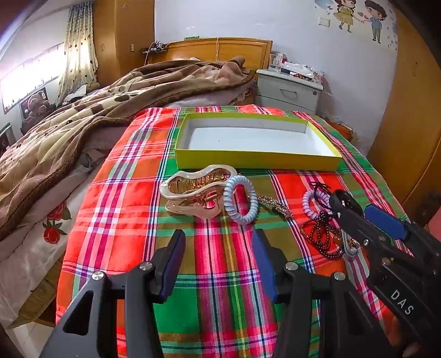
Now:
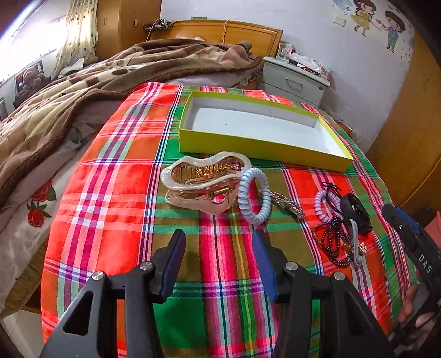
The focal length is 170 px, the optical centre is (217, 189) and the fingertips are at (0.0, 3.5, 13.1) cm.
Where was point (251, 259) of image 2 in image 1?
[239, 254]
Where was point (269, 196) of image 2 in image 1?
[256, 199]
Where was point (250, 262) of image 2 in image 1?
[239, 256]
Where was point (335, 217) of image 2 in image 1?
[321, 213]
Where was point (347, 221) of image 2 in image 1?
[336, 215]
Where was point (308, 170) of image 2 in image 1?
[297, 173]
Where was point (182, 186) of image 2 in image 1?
[176, 195]
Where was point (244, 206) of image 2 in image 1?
[229, 208]
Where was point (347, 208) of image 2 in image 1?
[335, 204]
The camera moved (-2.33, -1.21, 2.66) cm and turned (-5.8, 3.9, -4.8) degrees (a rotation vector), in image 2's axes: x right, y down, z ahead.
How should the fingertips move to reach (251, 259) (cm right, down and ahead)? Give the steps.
Same point in image 1: (239, 254)
Lens distortion: small
Corrected for the turn = (239, 254) rotated by (5.8, -3.9, 4.8) degrees = (222, 236)
Parallax in x = 222 - 251 = -29 px
Pixels from centre = 222 - 217 = 5 px
Depth = (focal length × move right - pixels from centre × move ahead) / parallax = (170 × (-2.33) - 5 × 2.66) / (-29) = (-396.1 - 13.3) / (-29) = -409.4 / (-29) = 14.1 cm
Right of the camera ≈ 3.0 cm
Down from the camera ≈ 6.3 cm
From the fingertips = (right, down, depth) - fingertips = (3.0, 6.3, 14.1) - (0.0, 3.5, 13.1) = (3.0, 2.8, 1.0) cm
Would the fingertips close on that exact spot? no
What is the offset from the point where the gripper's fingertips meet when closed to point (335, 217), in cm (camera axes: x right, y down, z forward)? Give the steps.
Same point in image 1: (321, 213)
Lens distortion: too large to triangulate
Depth ≈ 15.6 cm
Right of the camera ≈ 13.2 cm
Down from the camera ≈ 3.2 cm
From the fingertips = (right, down, depth) - fingertips = (13.2, 3.2, 15.6) - (0.0, 3.5, 13.1) = (13.2, -0.3, 2.5) cm
Would the fingertips close on that exact spot? no
